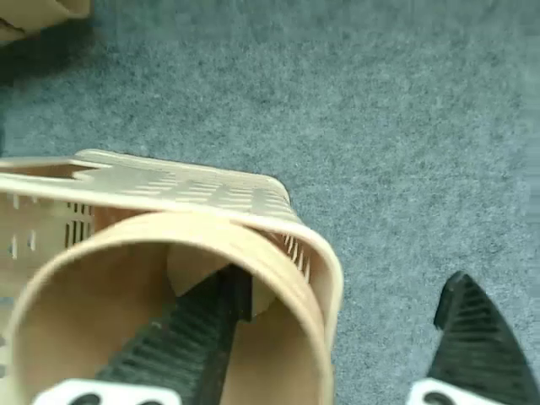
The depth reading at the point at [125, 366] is 3.2in.
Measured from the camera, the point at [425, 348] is 10.8in away.
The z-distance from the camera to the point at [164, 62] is 9.5in.
